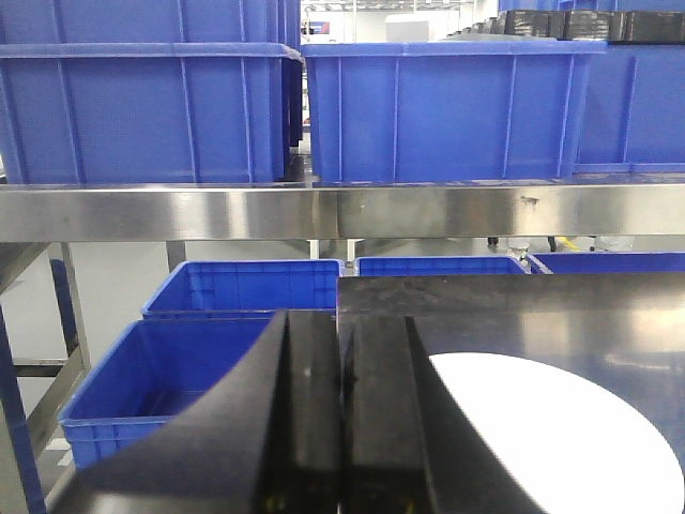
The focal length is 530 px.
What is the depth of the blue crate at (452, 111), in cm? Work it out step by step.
Real size ≈ 32.7 cm
Edge pixels: (312, 114), (582, 109)
Size in the image = √((582 - 312)² + (114 - 109)²) = 270 px
Depth = focal length × real size / size in the image = 530 × 32.7 / 270 = 64.2 cm
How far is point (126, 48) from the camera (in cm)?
57.3
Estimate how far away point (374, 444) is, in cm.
7.4
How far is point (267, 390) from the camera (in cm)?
8.2
